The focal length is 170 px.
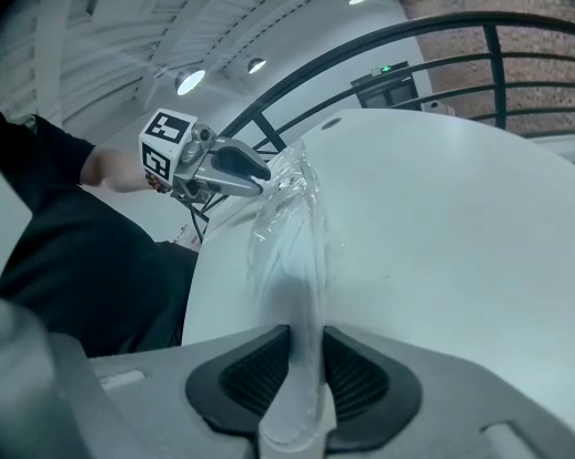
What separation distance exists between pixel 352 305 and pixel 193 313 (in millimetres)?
298

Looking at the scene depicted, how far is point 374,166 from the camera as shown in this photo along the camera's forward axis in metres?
0.216

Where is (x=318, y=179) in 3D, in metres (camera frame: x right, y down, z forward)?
(0.052, -0.089, 0.287)

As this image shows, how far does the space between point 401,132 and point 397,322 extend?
0.292 meters

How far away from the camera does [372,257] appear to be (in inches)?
5.49

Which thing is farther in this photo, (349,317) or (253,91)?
(253,91)

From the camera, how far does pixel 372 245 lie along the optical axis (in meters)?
0.147

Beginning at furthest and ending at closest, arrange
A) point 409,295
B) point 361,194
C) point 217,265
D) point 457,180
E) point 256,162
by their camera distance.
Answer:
point 217,265, point 256,162, point 361,194, point 457,180, point 409,295

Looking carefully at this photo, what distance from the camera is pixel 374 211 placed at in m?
0.170

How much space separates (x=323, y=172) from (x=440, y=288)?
25.4 cm

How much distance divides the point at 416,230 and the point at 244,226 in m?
0.301

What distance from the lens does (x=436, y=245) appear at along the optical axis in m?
0.106

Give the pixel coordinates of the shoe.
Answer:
(294, 291)

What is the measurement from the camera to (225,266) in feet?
0.988

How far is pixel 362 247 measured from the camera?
0.503ft

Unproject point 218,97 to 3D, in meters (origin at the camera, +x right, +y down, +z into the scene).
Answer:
(-1.892, -3.494, 3.762)

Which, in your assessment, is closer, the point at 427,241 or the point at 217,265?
the point at 427,241

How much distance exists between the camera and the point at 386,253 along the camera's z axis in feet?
0.435
